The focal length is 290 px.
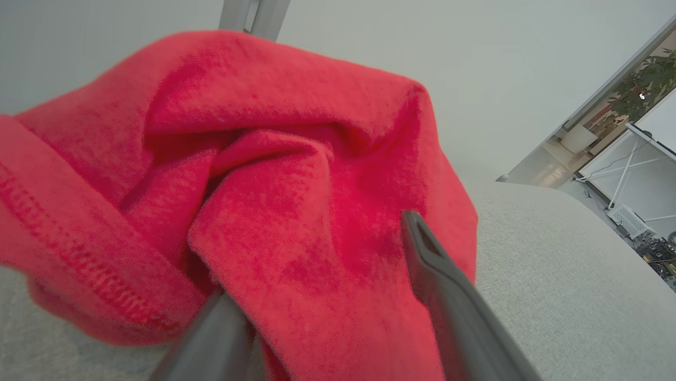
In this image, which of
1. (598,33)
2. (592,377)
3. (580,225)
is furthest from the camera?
(598,33)

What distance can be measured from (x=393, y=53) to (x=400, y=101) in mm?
455

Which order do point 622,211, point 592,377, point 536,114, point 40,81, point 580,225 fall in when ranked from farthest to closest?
point 622,211 → point 536,114 → point 580,225 → point 40,81 → point 592,377

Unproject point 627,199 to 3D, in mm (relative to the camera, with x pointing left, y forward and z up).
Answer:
(-2807, 2679, -86)

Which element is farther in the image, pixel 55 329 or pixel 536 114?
pixel 536 114

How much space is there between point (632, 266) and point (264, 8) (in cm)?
75.8

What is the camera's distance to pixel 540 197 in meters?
0.55

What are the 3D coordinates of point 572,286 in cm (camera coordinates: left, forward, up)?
(-26.9, 32.0, -11.0)

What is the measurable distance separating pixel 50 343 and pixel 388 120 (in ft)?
0.59

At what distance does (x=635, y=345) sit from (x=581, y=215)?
0.37m

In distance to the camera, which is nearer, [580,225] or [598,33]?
[580,225]

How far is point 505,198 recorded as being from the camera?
1.475 feet

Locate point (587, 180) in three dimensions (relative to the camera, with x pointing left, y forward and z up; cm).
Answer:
(-270.0, 304.1, 10.4)

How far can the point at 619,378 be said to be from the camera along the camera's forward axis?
23.3 cm

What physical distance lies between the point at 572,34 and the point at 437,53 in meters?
0.36

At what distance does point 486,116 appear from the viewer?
29.05 inches

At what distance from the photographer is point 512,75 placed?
0.66 metres

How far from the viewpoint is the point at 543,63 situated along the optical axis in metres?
0.67

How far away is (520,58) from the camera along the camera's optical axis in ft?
2.06

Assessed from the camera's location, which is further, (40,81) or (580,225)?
(580,225)

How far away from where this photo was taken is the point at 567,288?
1.021ft

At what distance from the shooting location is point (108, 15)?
335 mm

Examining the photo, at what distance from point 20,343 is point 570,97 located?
1.13 meters
